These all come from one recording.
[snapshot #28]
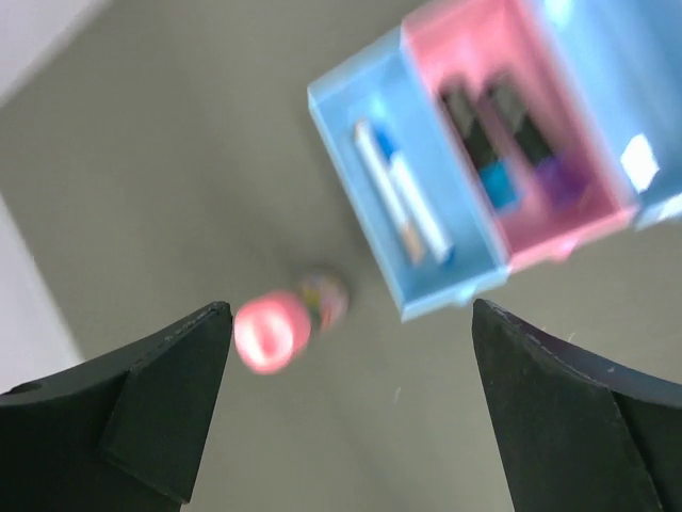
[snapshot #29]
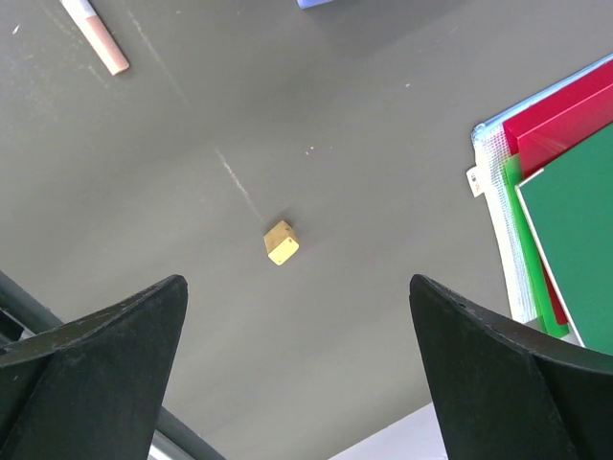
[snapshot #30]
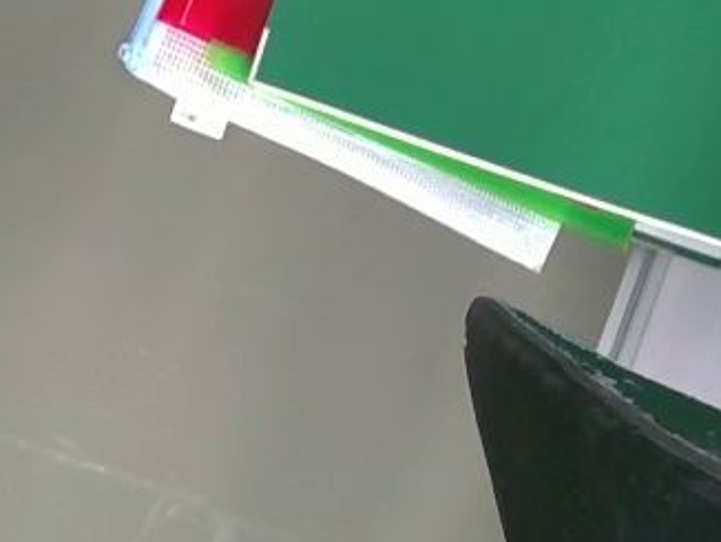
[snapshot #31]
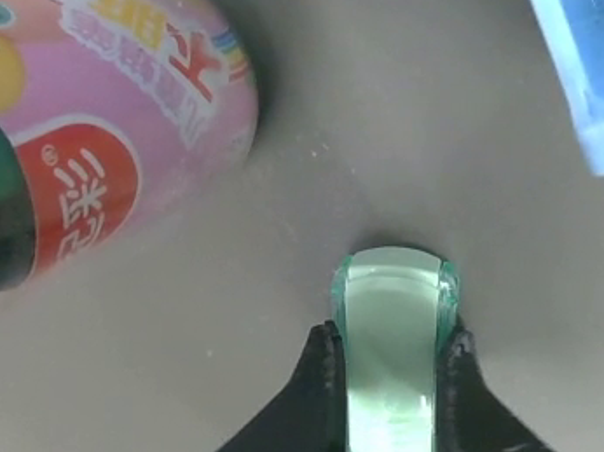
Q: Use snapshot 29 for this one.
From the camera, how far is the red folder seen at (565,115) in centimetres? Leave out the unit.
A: 29.4
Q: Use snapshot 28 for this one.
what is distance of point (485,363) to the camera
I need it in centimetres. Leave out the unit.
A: 13.4
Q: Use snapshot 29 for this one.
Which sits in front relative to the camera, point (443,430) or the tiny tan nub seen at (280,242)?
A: point (443,430)
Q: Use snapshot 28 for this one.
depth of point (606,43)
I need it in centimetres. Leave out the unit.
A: 28.8
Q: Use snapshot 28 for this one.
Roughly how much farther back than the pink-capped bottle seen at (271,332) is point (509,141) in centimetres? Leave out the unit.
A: 5.4
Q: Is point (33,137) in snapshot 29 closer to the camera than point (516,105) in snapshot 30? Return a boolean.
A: True
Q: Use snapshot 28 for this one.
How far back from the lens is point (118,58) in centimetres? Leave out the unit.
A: 41.4
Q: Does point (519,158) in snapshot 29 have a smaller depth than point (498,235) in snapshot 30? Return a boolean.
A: True
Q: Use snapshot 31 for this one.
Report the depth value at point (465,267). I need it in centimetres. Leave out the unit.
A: 14.0
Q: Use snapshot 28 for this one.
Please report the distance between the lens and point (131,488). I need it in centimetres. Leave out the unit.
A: 8.5
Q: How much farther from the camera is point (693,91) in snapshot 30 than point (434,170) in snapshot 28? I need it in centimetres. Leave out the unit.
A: 9.5
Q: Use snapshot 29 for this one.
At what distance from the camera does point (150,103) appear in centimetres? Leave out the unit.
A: 24.4
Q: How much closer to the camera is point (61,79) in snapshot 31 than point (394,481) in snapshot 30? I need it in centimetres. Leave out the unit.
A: 36.6
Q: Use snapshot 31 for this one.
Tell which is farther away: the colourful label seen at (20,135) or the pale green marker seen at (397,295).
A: pale green marker
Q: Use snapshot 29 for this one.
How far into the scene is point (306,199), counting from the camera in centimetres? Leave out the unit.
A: 29.8
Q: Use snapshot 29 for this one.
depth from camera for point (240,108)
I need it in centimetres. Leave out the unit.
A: 25.8
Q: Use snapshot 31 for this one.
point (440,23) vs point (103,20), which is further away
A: point (440,23)
